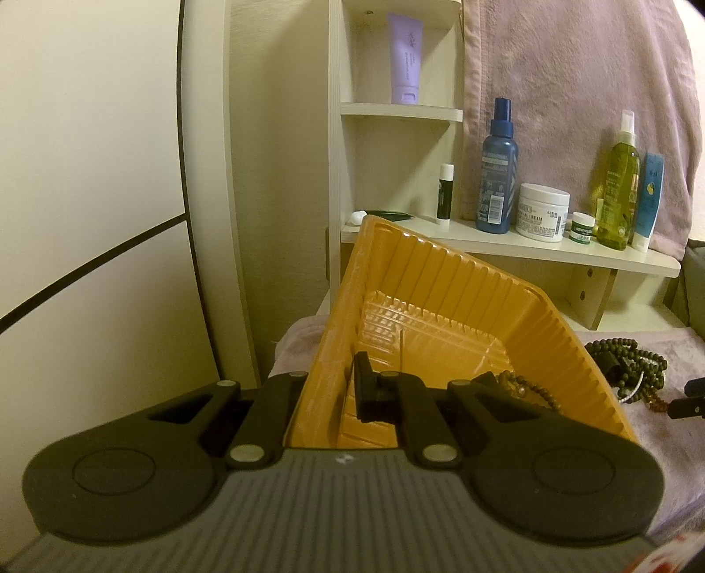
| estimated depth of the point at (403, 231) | 29.8 centimetres |
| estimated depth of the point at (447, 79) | 32.3 centimetres |
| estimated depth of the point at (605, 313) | 35.7 centimetres |
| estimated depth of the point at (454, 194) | 36.9 centimetres |
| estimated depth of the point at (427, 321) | 29.8 centimetres |
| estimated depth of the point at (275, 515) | 4.2 centimetres |
